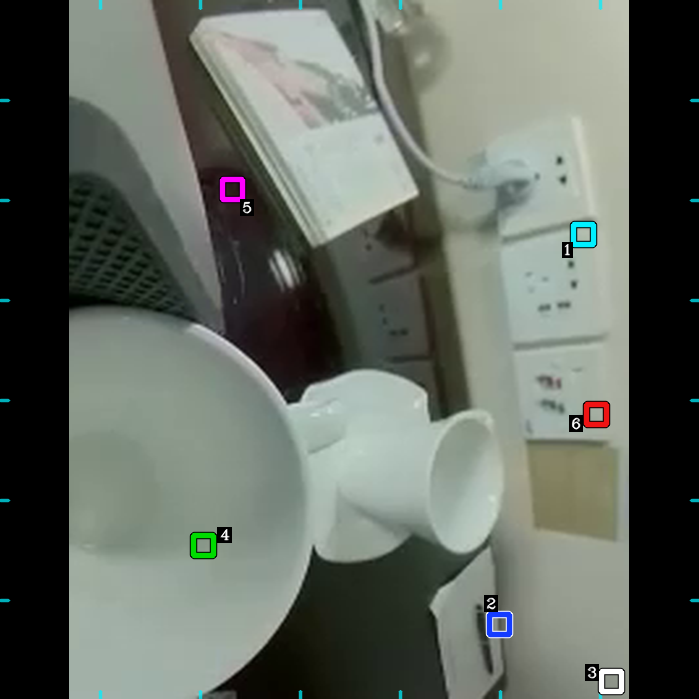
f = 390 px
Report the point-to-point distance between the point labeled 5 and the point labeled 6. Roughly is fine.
0.33 meters.

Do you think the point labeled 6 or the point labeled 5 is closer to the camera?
The point labeled 5.

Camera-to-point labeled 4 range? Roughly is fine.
0.10 meters.

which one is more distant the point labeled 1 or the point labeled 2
The point labeled 2.

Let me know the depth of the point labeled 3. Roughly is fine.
0.28 meters.

